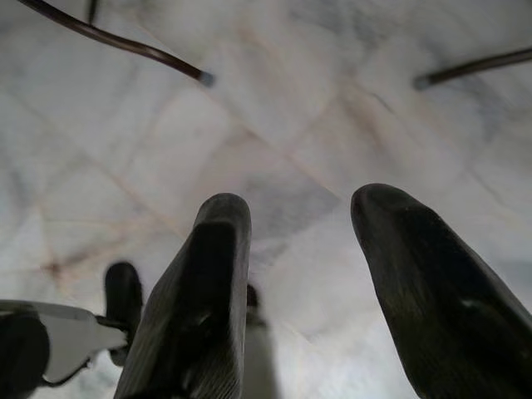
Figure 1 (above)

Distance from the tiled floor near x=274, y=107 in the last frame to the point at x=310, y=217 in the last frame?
0.237 meters
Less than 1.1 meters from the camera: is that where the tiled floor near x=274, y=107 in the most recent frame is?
Yes
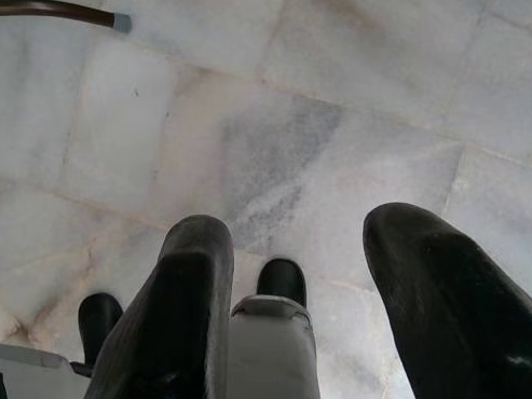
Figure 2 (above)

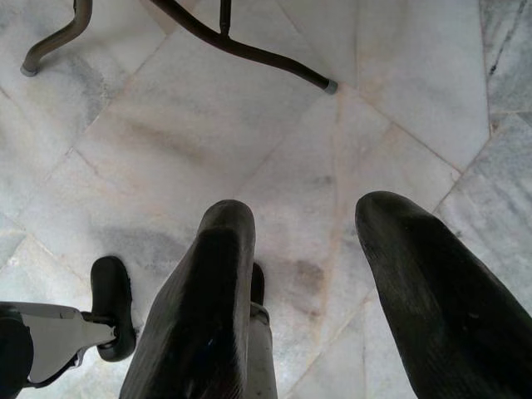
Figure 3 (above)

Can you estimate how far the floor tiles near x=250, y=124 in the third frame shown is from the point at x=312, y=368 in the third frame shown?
0.496 meters
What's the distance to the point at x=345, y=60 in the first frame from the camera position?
0.690 meters
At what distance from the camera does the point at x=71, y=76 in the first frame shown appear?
0.815 meters
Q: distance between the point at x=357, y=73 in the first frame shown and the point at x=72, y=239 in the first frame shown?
0.688 meters
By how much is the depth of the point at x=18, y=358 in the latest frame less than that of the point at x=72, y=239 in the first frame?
0.351 meters
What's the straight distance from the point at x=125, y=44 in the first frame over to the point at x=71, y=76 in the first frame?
0.289 meters
